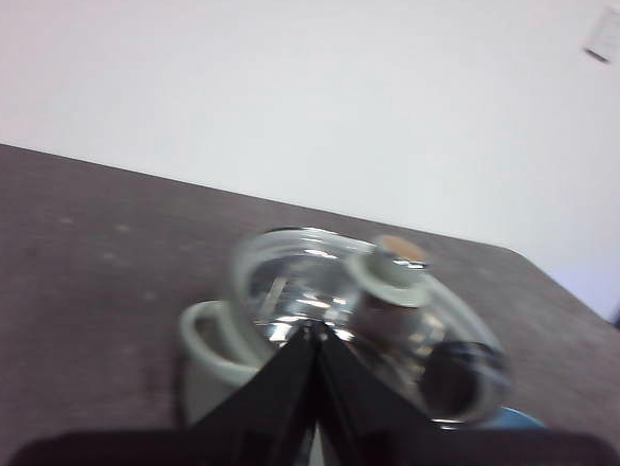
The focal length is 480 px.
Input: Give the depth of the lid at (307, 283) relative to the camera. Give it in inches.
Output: around 18.1 in
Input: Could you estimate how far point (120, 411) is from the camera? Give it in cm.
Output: around 38.1 cm
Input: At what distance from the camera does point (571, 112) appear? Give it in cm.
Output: around 101.9 cm
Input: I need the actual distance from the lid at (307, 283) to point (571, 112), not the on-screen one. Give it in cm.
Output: around 84.3 cm
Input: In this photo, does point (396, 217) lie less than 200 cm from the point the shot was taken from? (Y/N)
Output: Y
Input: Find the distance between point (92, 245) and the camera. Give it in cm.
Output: around 56.6 cm
